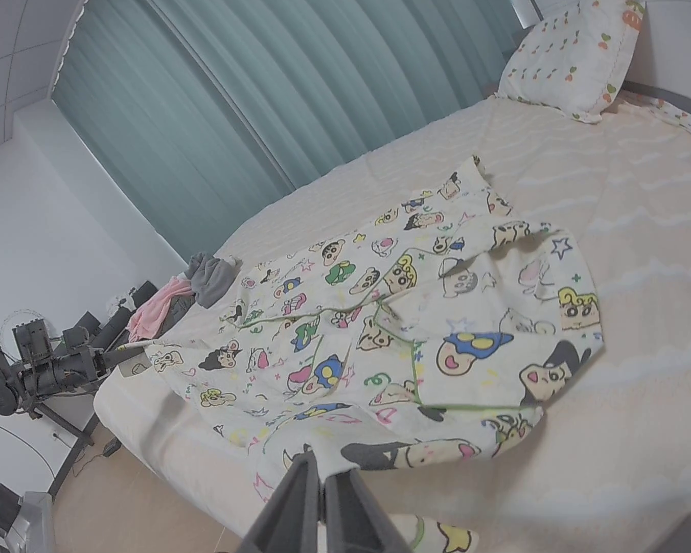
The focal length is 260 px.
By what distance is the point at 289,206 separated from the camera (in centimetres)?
125.1

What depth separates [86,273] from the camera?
1805 mm

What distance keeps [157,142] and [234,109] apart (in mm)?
813

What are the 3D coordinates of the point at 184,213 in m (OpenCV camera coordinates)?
(-1.466, -0.625, 2.176)

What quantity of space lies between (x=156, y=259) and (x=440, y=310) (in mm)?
2930

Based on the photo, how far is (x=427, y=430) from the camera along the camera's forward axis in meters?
0.147

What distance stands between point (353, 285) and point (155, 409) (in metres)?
0.432

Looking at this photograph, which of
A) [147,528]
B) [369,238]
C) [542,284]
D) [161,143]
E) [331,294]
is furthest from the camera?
[161,143]

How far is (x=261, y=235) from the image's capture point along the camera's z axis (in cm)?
103.6

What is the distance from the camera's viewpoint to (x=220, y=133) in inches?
65.59

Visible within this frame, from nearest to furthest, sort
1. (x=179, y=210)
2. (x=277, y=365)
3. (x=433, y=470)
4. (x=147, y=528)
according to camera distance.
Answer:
(x=433, y=470)
(x=277, y=365)
(x=147, y=528)
(x=179, y=210)

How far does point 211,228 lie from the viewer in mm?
2232

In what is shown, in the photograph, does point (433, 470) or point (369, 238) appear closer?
point (433, 470)

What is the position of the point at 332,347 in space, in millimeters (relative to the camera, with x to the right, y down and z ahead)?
(-13, 76, 279)

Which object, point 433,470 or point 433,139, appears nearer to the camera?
point 433,470

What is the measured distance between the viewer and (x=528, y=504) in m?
0.099

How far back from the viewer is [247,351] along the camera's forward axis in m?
0.366

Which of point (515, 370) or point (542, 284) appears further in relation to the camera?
point (542, 284)

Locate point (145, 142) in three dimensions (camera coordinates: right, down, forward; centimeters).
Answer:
(-161.8, -119.0, 175.6)

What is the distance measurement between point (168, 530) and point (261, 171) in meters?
2.092

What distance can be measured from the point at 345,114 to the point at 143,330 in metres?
1.527

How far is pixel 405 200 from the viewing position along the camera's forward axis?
0.508m

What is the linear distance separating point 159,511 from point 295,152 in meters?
2.086
